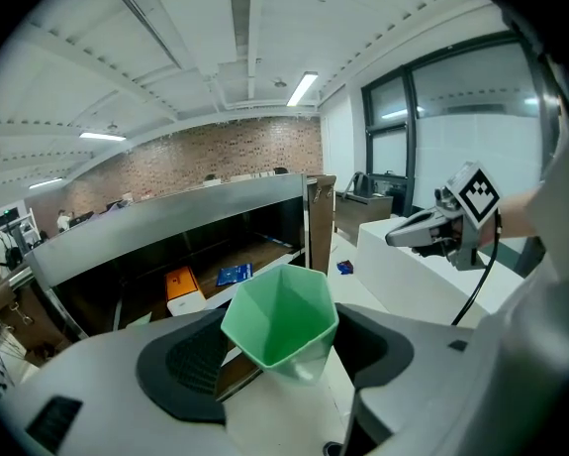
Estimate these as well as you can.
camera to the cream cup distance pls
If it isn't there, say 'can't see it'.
can't see it
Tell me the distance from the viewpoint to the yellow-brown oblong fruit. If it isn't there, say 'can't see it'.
can't see it
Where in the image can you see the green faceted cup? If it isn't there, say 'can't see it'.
[281, 316]
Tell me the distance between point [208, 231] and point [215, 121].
About 3.55 m
